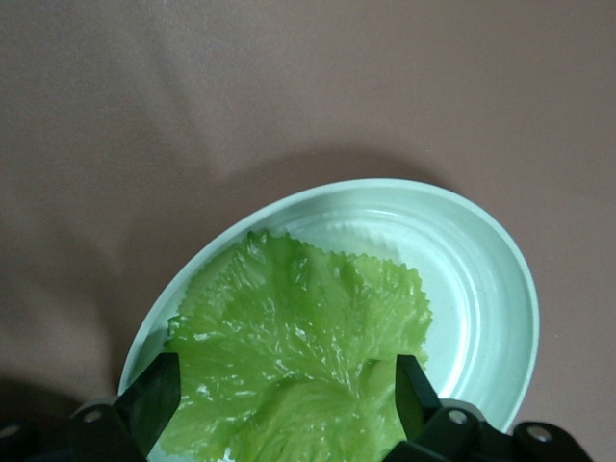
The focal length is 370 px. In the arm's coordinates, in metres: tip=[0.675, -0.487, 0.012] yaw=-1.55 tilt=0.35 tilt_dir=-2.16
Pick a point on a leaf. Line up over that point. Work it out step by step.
Leaf: pixel (290, 366)
Going straight down, the gripper lands at: (287, 376)
Offset right in the image ≈ 0.000 m
Offset up in the image ≈ 0.009 m
Image right, in the arm's axes = (cos(yaw), sin(yaw)) = (cos(-1.55), sin(-1.55)) = (0.021, -1.000)
Image up, in the arm's axes = (-sin(yaw), cos(yaw)) = (1.000, 0.021)
Move = offset right × image right + offset up × image up = 0.000 × (0.021, -1.000) + 0.009 × (1.000, 0.021) = (0.009, 0.000) m
Target = tip + move = (0.675, -0.487) + (0.009, 0.000) = (0.684, -0.487) m
Distance to move = √(0.009² + 0.000²) = 0.009 m
Lined up before moving (within 0.02 m)? 0.009 < 0.02, so yes
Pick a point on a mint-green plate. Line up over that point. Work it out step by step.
Mint-green plate: pixel (481, 279)
Going straight down, the gripper lands at: (287, 376)
Offset right in the image ≈ 0.101 m
Offset up in the image ≈ 0.031 m
Image right, in the arm's axes = (cos(yaw), sin(yaw)) = (cos(-1.55), sin(-1.55)) = (0.021, -1.000)
Image up, in the arm's axes = (-sin(yaw), cos(yaw)) = (1.000, 0.021)
Move = offset right × image right + offset up × image up = 0.101 × (0.021, -1.000) + 0.031 × (1.000, 0.021) = (0.033, -0.100) m
Target = tip + move = (0.675, -0.487) + (0.033, -0.100) = (0.708, -0.587) m
Distance to move = √(0.033² + (-0.100)²) = 0.105 m
Lined up before moving (within 0.02 m)? 0.105 ≥ 0.02, so no
